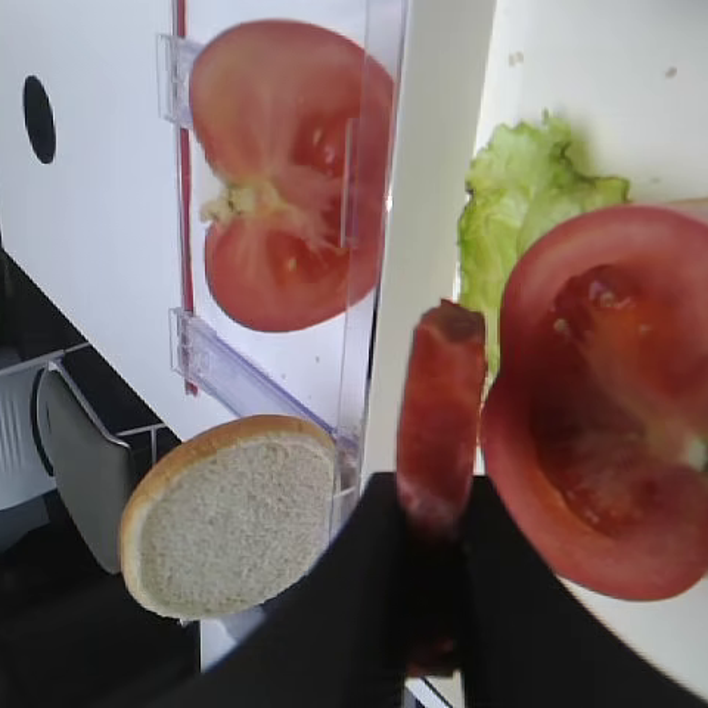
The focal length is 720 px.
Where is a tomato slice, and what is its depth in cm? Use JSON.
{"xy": [279, 89], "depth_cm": 20.3}
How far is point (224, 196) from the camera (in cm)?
21.4
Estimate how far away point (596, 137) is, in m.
0.181
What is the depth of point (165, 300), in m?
0.406
